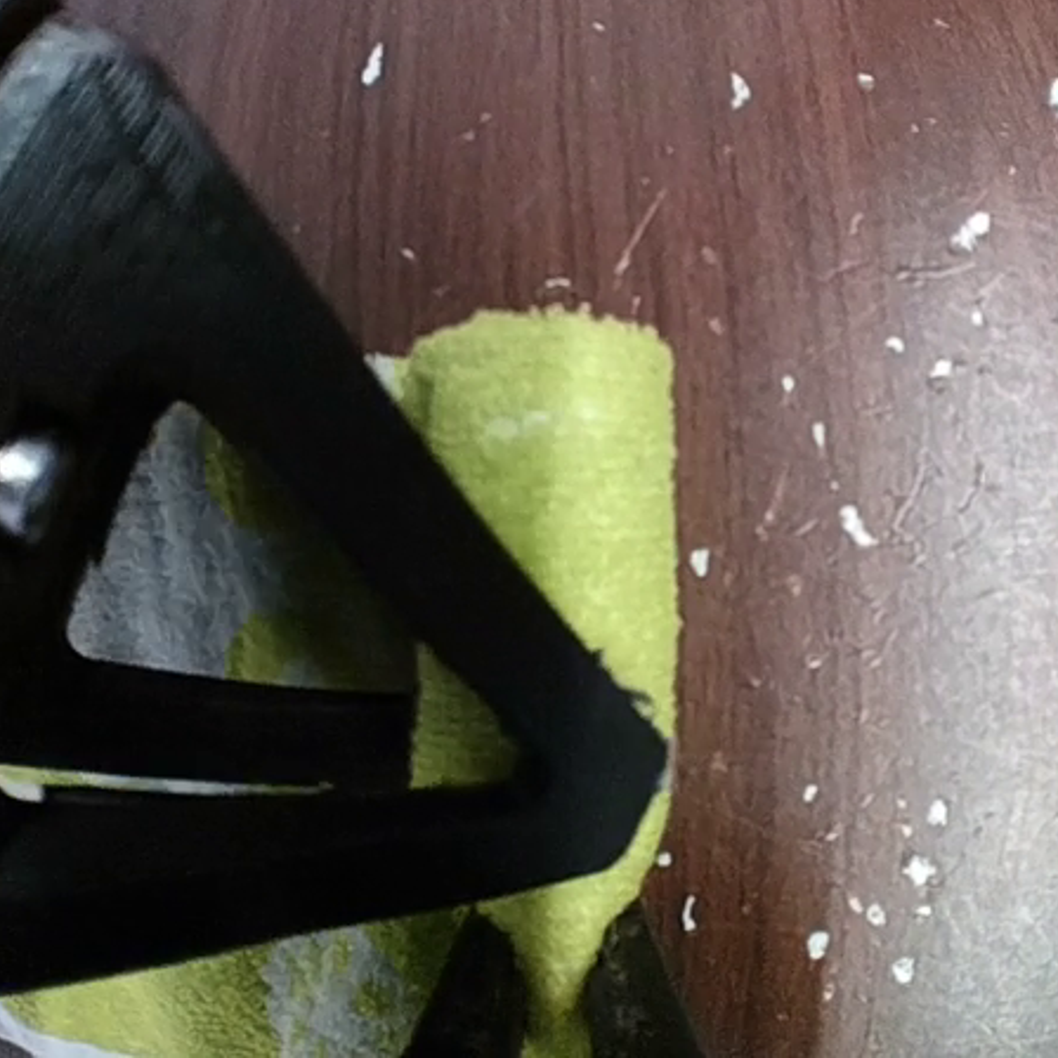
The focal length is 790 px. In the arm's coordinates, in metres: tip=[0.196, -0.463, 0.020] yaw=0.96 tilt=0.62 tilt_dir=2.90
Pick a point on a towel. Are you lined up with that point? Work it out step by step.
Towel: at (544, 409)
Going straight down, the gripper lands at: (555, 926)
Offset right in the picture ≈ 0.006 m
Offset up in the picture ≈ 0.060 m
Picture right, in the arm's axes = (cos(yaw), sin(yaw)) = (cos(0.96), sin(0.96)) = (0.574, 0.819)
Picture up, in the arm's axes = (-sin(yaw), cos(yaw)) = (-0.819, 0.574)
Move = offset right × picture right + offset up × picture up = 0.006 × (0.574, 0.819) + 0.060 × (-0.819, 0.574) = (-0.046, 0.039) m
Target = tip + move = (0.196, -0.463) + (-0.046, 0.039) = (0.150, -0.424) m
Distance to move = √((-0.046)² + 0.039²) = 0.060 m
Lined up (within 0.02 m)? 0.060 ≥ 0.02, so no
